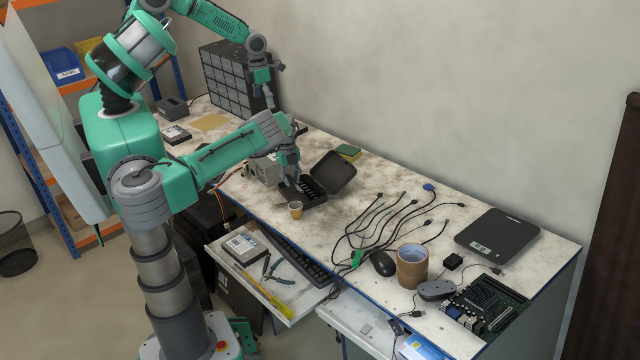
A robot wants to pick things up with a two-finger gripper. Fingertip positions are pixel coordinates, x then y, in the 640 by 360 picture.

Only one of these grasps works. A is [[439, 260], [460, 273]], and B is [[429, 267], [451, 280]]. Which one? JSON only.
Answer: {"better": "A", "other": "misses"}

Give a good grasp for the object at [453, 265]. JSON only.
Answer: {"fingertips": [[438, 265], [468, 262]]}

